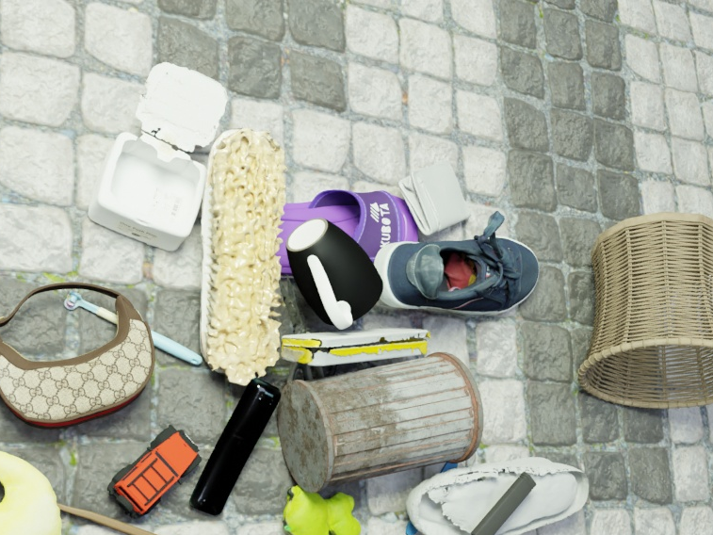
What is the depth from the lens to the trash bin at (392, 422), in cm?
96.8
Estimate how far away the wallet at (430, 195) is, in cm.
110.4
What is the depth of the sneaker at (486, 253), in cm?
105.1
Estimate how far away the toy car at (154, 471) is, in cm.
87.8
